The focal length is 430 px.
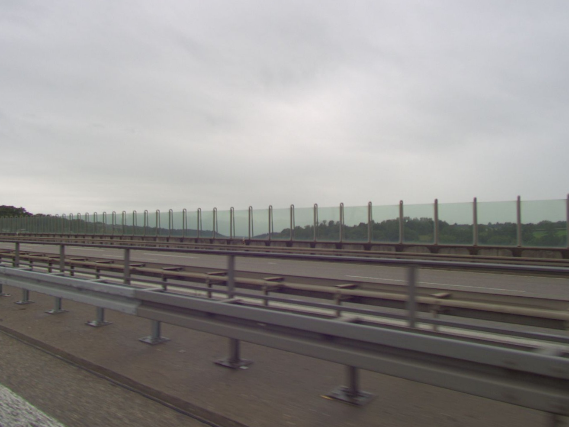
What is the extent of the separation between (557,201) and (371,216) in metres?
9.48

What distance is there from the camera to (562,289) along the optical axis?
1419cm

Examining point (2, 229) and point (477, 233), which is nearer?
point (477, 233)

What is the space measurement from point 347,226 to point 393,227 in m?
3.06

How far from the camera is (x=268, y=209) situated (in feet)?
104

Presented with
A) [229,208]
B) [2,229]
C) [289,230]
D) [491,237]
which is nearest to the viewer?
[491,237]

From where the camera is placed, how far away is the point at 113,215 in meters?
45.4

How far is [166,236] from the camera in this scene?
39.2 m

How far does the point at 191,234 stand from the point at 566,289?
94.1ft

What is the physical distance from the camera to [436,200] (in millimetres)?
24853

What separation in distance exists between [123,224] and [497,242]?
3501cm

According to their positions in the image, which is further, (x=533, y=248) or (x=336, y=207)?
(x=336, y=207)

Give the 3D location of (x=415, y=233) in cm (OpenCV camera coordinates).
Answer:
(743, 111, 2527)

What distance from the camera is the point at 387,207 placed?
1042 inches

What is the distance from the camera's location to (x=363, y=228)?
1075 inches

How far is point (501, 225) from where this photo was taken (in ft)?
74.5

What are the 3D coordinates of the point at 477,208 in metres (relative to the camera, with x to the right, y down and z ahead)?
(10.03, -0.23, 23.42)

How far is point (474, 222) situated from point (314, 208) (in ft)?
33.0

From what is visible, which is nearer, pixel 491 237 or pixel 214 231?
pixel 491 237

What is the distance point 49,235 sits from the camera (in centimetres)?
5447

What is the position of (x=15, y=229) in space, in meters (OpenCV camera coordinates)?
(-40.82, 2.33, 62.63)

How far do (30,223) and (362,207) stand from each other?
51.6 meters

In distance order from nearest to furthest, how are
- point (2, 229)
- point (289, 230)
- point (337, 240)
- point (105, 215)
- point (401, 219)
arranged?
point (401, 219)
point (337, 240)
point (289, 230)
point (105, 215)
point (2, 229)
